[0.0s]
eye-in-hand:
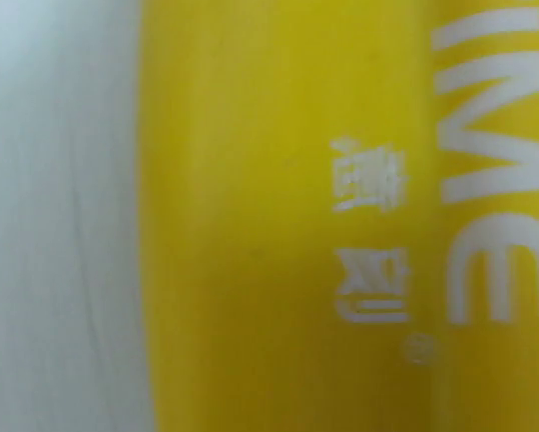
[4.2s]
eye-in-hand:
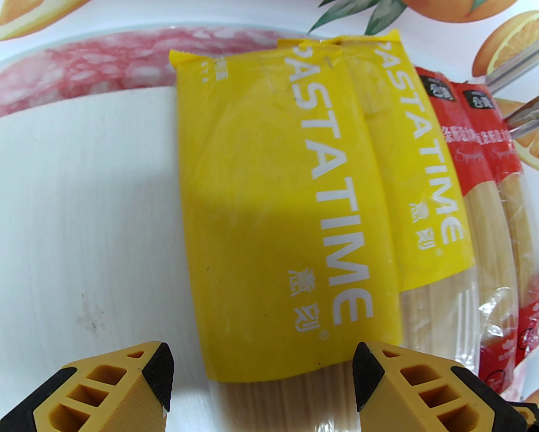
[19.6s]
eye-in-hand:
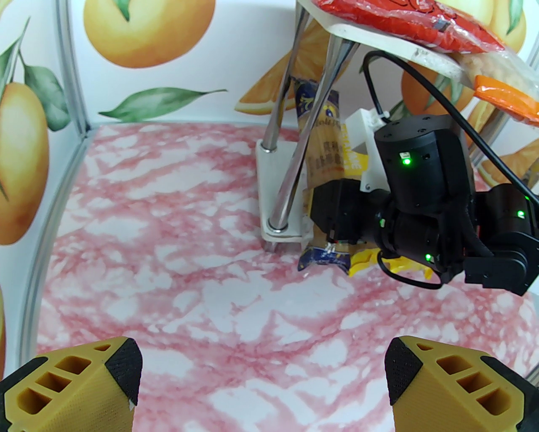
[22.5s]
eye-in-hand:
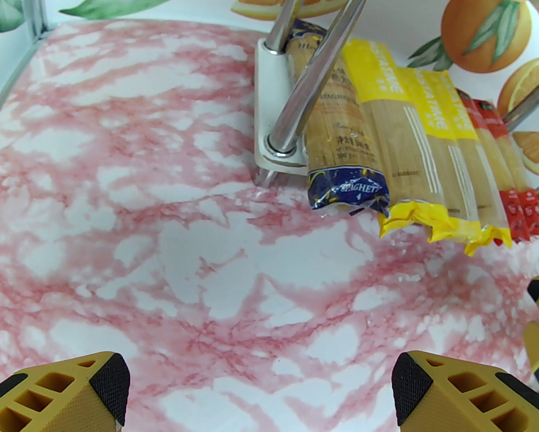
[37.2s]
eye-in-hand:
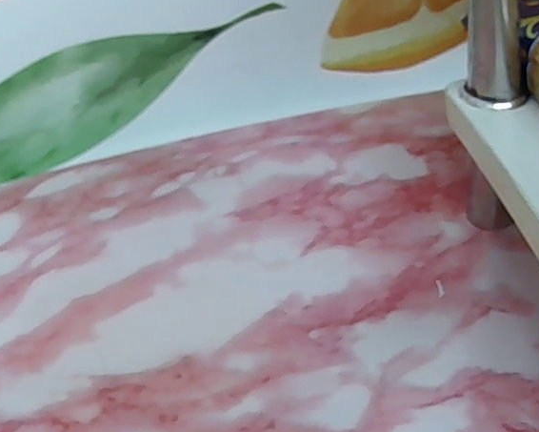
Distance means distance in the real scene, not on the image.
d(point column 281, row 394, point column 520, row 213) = 11 centimeters.
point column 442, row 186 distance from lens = 33 centimeters.
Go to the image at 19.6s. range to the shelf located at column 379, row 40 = 16 centimeters.
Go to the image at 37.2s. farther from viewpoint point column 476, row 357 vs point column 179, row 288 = Point column 179, row 288.
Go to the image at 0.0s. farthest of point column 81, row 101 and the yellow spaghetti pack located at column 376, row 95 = Point column 81, row 101.
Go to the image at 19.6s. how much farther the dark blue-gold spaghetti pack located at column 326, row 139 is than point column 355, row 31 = 20 centimeters.
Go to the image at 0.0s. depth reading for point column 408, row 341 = 7 centimeters.
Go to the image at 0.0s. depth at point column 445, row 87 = 7 centimeters.
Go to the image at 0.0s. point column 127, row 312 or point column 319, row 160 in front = Point column 319, row 160.
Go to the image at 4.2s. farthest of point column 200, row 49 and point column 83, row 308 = Point column 200, row 49.
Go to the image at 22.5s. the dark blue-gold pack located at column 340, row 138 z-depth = 25 centimeters.
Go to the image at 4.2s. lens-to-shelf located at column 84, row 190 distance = 11 centimeters.
